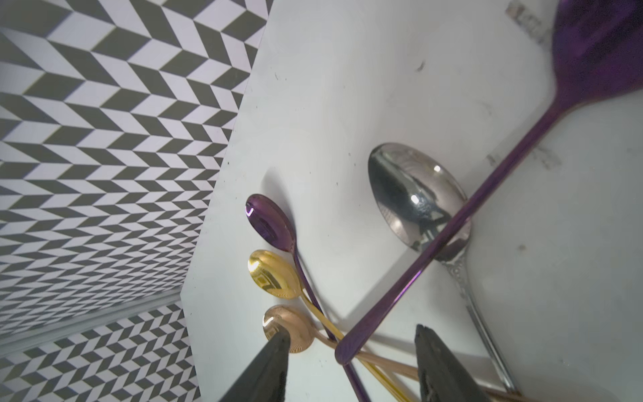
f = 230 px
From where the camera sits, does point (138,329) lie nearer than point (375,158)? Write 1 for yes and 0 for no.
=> 0
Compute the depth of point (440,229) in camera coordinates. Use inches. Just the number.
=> 3.7
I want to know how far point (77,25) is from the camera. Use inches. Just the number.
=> 6.5
